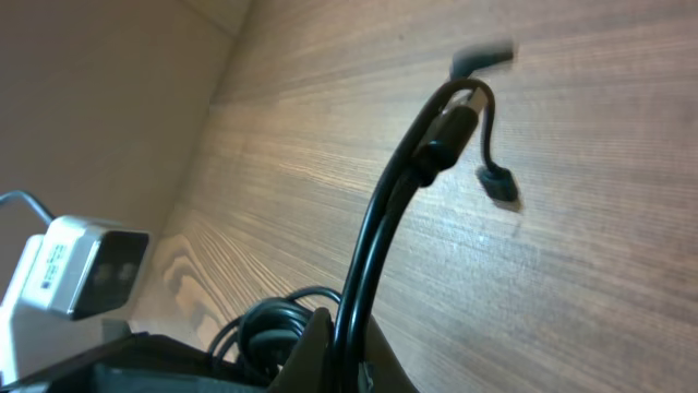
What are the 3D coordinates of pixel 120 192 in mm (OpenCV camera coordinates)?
(-454, -6, 709)

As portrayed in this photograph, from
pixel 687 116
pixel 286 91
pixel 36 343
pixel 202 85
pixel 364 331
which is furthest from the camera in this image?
pixel 202 85

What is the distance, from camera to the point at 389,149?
13.66 inches

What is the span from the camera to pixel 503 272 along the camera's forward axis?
0.779 ft

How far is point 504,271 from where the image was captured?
0.778ft

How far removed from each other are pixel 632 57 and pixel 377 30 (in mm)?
269

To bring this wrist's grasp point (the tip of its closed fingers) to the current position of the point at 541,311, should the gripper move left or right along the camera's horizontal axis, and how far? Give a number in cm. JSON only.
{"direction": "right", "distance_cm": 12.0}

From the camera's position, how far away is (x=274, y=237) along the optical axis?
17.68 inches

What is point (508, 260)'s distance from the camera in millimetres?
237

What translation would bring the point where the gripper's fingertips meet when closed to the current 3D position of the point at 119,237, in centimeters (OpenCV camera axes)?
(-11.0, -1.5, 7.6)

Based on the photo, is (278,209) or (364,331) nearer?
(364,331)

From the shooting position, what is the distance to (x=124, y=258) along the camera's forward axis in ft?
0.59

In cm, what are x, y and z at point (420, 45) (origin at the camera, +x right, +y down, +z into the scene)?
(7.7, -15.3, 35.9)

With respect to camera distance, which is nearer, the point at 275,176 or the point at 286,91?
the point at 275,176

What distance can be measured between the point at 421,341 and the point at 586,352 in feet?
0.35

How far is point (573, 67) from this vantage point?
0.799 feet

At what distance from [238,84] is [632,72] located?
0.63 metres

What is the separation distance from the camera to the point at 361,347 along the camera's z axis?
0.07 m

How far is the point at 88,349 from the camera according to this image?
170mm

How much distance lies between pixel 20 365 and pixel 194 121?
686mm

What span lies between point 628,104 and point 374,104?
0.23m

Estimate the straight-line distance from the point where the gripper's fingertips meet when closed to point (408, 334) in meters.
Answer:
0.20

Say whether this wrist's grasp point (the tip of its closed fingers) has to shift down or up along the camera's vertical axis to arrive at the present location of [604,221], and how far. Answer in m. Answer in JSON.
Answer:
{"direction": "up", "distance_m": 0.020}

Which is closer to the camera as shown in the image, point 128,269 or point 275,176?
point 128,269

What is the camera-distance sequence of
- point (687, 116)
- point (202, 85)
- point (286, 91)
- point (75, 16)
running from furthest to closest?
point (202, 85), point (75, 16), point (286, 91), point (687, 116)

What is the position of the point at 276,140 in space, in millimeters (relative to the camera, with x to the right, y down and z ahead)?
(-101, -81, 518)

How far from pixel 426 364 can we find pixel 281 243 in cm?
23.1
